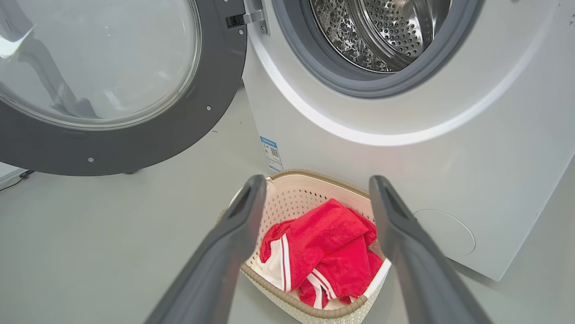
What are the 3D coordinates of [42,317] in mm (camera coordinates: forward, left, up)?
(532, 512, -322)

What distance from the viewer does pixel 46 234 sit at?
75.6 cm

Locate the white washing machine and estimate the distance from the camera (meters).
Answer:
(501,143), 0.301 meters

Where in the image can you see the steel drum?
(388,14)

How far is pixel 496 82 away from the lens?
29.0cm

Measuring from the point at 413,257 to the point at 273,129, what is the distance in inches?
22.73

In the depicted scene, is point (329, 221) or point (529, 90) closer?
point (529, 90)

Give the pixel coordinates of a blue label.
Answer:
(271, 154)

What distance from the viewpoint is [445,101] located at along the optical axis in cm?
34.5

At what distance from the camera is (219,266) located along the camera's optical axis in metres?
0.078

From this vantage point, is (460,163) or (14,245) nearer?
(460,163)

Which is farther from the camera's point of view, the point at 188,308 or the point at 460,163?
the point at 460,163

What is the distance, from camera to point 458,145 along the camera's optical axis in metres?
0.341

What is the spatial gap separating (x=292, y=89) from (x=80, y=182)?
887mm

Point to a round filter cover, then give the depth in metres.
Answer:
[446,232], 0.425 metres

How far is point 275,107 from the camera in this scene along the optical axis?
0.587m

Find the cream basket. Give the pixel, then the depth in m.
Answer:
[335, 317], 0.326 m

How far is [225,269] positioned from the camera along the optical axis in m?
0.078

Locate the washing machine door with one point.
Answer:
[93,73]

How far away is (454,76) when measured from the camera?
324 mm

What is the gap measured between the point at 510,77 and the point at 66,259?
95.1 cm

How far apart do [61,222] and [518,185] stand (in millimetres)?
1091

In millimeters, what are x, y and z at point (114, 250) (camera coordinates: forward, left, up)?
(663, 433, -221)
